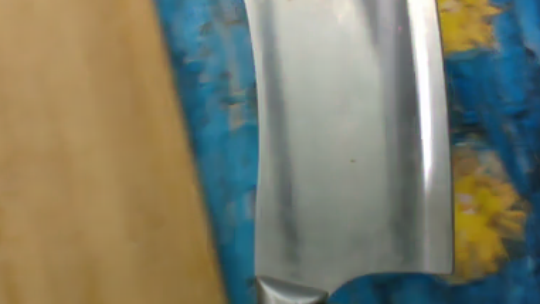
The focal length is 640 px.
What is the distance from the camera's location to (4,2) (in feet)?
1.042

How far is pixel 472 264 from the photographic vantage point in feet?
1.052

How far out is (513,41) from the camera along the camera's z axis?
1.066ft

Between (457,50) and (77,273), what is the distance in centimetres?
21.8

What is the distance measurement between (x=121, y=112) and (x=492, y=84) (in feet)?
0.615

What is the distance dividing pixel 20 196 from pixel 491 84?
0.239 metres

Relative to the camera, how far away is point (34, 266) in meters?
0.311

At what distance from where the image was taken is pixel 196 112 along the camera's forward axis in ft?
1.076

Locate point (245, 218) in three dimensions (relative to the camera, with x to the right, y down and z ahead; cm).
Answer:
(-1.2, 3.3, 32.5)

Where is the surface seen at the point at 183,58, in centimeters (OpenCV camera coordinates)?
(-4.4, -4.8, 32.9)

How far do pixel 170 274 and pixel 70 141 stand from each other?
0.264 feet

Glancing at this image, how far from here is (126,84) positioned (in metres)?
0.315

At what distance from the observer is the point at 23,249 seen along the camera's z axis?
0.312 metres

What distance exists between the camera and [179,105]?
319mm

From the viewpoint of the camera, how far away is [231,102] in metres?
0.328

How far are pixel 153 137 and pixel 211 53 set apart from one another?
0.053 metres

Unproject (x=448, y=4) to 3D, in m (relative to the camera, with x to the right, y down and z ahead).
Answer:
(0.092, -0.076, 0.326)

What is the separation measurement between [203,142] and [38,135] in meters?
0.078
